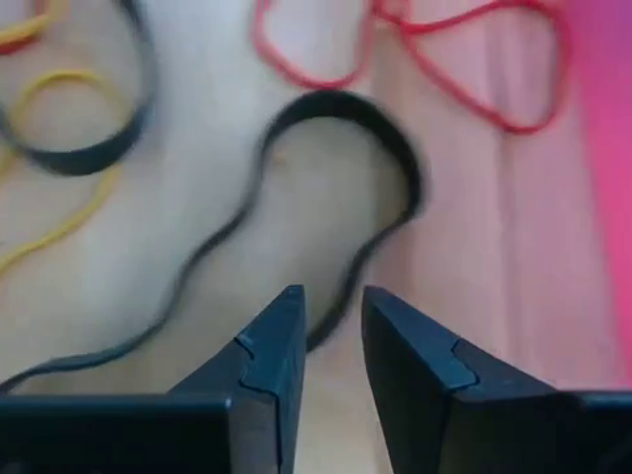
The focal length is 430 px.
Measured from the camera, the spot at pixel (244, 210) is 13.0 centimeters away.
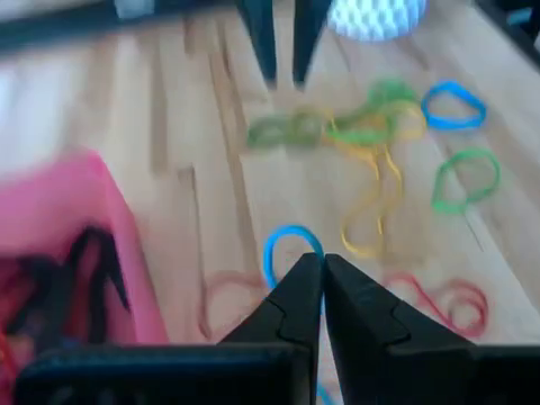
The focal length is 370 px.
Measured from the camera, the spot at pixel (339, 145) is 33.8 centimeters away.
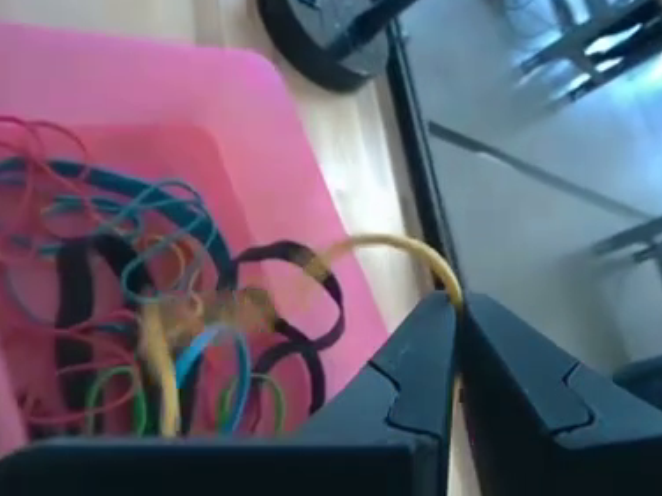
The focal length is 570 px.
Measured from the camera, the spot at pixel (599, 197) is 331.1 centimeters away.
